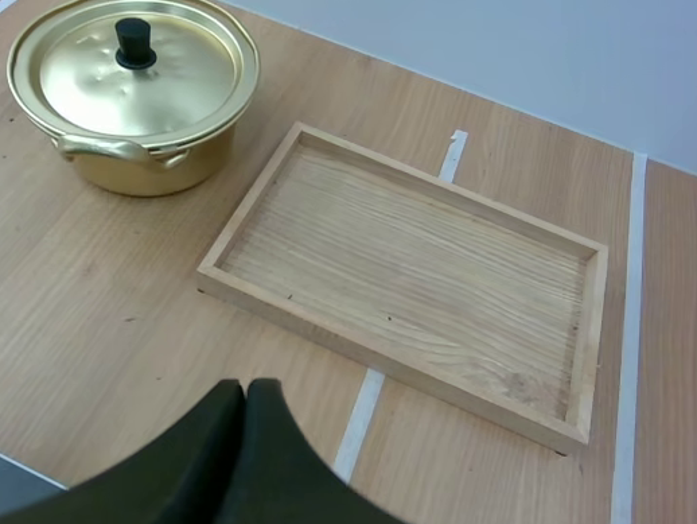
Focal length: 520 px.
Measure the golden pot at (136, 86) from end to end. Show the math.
Physical size: about 16.7 cm
Edges: (73, 0), (219, 167)
Size in pixels = sqrt((219 - 73)^2 + (167 - 0)^2) = 222 px
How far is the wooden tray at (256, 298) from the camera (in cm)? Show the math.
Physical size: about 26.0 cm
Edges: (244, 197), (598, 356)
Size in pixels = sqrt((598 - 244)^2 + (356 - 197)^2) = 388 px
Distance = focal length * physical size / size in pixels = 520 * 26.0 / 388 = 34.8 cm
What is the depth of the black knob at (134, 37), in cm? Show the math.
Physical size: about 3.2 cm
Edges: (134, 17), (136, 68)
Size in pixels = sqrt((136 - 134)^2 + (68 - 17)^2) = 51 px
Distance = focal length * physical size / size in pixels = 520 * 3.2 / 51 = 32.6 cm
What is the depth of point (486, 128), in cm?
48.0
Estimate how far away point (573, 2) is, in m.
0.410
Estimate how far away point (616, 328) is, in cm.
37.9
